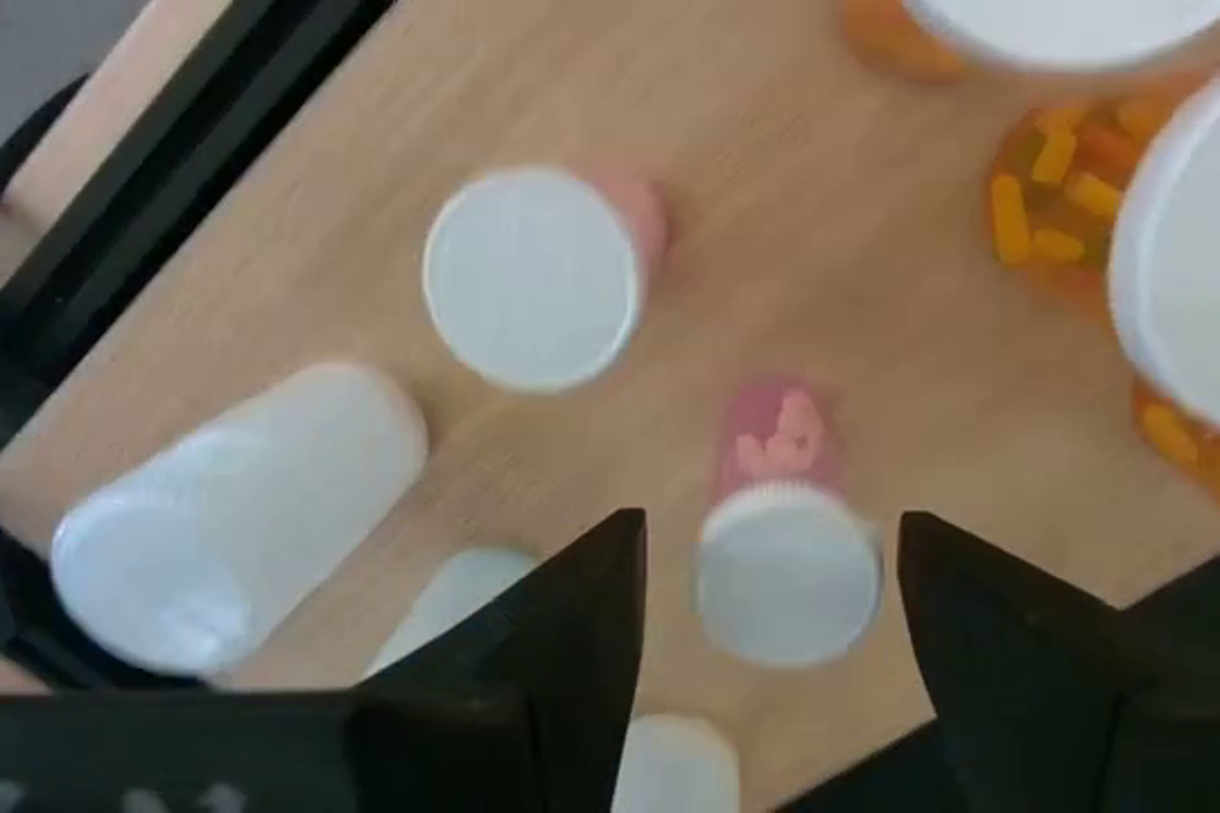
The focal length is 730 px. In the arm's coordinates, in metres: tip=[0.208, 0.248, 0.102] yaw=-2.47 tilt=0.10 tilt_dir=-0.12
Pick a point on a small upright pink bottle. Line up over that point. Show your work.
Small upright pink bottle: at (785, 543)
Where the gripper would land: (776, 541)
Offset right in the image ≈ 0.002 m
Offset up in the image ≈ 0.004 m
Image right, in the arm's axes = (cos(yaw), sin(yaw)) = (cos(-2.47), sin(-2.47)) = (-0.783, -0.622)
Image up, in the arm's axes = (-sin(yaw), cos(yaw)) = (0.622, -0.783)
Move = offset right · image right + offset up · image up = 0.002 · (-0.783, -0.622) + 0.004 · (0.622, -0.783) = (0.001, -0.004) m
Target = tip + move = (0.208, 0.248) + (0.001, -0.004) = (0.209, 0.244) m
Length of the move = √(0.001² + (-0.004)²) = 0.004 m
Lined up to begin with (within 0.02 m)? 0.004 < 0.02, so yes
